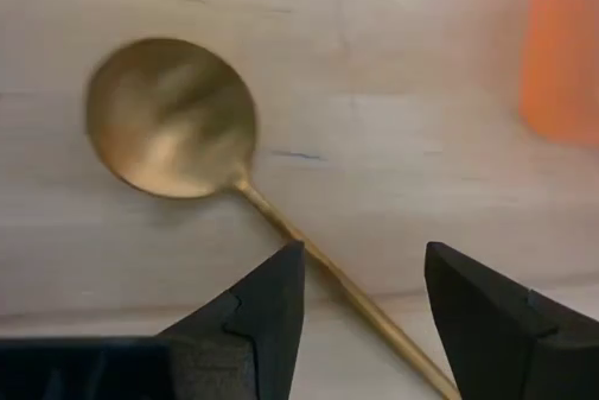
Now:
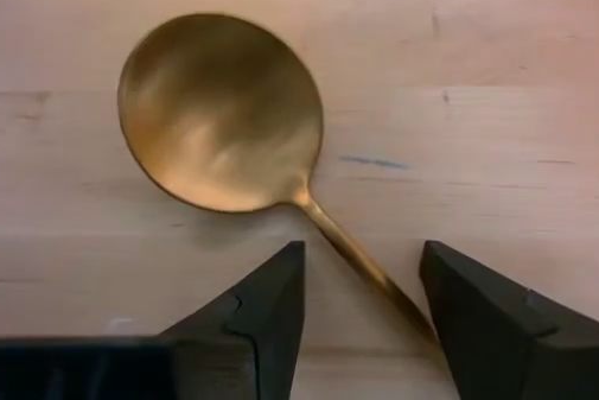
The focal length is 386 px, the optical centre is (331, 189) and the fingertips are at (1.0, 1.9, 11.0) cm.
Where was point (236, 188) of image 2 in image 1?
[187, 178]
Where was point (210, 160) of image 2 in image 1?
[165, 157]
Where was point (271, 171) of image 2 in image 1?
[215, 164]
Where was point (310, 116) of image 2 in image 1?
[246, 119]
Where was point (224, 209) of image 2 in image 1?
[177, 196]
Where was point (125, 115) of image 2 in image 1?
[90, 121]
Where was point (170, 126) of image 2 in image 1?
[130, 130]
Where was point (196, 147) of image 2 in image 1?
[152, 147]
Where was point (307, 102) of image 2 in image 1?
[245, 109]
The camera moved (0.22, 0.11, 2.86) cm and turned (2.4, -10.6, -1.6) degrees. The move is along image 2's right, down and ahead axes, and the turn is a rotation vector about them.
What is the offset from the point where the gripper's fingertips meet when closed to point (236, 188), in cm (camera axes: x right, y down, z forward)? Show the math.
In image 1: (187, 178)
Lens distortion: small
Corrected for the turn = (187, 178) rotated by (-2.4, 10.6, 1.6) degrees = (264, 192)
Disparity in x = 264 − 236 = 28 px
Pixels from centre = 264 − 331 = -67 px
Depth = (focal length × move right − pixels from centre × move ahead) ÷ disparity = (386 × 0.22 − (-67) × 2.86) ÷ 28 = (84.92 − (-191.62)) ÷ 28 = 276.54 ÷ 28 = 9.9 cm
Right of the camera = (x − centre x) × depth ÷ focal length = (236 − 331) × 9.9 ÷ 386 = -2.4 cm
Down from the camera = (y − centre y) × depth ÷ focal length = (188 − 189) × 9.9 ÷ 386 = 0.0 cm
Offset = (right, down, depth) − fingertips = (-2.4, 0.0, 9.9) − (1.0, 1.9, 11.0) = (-3.4, -1.9, -1.1) cm
Would the fingertips close on that exact spot? no
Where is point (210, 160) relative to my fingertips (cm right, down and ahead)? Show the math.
In image 1: (165, 157)
Lens distortion: small
Corrected for the turn = (165, 157) rotated by (-2.4, 10.6, 1.6) degrees = (245, 171)
Disparity in x = 245 − 210 = 35 px
Pixels from centre = 245 − 331 = -86 px
Depth = (focal length × move right − pixels from centre × move ahead) ÷ disparity = (386 × 0.22 − (-86) × 2.86) ÷ 35 = (84.92 − (-245.96)) ÷ 35 = 330.88 ÷ 35 = 9.5 cm
Right of the camera = (x − centre x) × depth ÷ focal length = (210 − 331) × 9.5 ÷ 386 = -3.0 cm
Down from the camera = (y − centre y) × depth ÷ focal length = (160 − 189) × 9.5 ÷ 386 = -0.7 cm
Offset = (right, down, depth) − fingertips = (-3.0, -0.7, 9.5) − (1.0, 1.9, 11.0) = (-4.0, -2.6, -1.5) cm
Would the fingertips close on that exact spot? no
